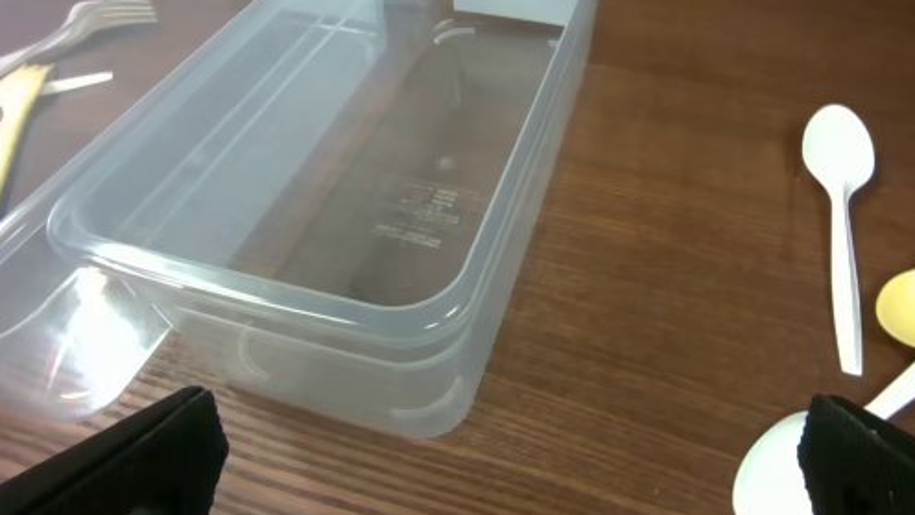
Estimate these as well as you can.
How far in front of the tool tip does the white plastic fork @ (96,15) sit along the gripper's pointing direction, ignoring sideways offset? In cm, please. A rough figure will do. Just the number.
25
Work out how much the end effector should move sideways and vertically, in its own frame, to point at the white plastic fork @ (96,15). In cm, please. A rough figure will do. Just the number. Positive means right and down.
(-22, -3)
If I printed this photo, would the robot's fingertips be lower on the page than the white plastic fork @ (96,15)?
yes
